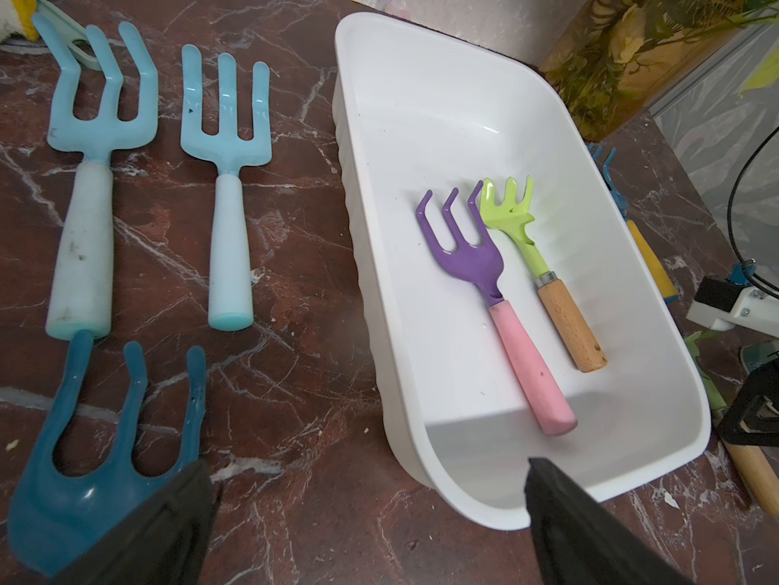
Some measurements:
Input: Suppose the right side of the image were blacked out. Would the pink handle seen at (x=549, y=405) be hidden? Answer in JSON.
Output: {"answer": "yes"}
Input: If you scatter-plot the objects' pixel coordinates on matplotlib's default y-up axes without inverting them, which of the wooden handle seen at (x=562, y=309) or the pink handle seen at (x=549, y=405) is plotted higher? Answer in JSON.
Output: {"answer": "the pink handle"}
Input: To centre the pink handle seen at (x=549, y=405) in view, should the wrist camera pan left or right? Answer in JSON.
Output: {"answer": "right"}
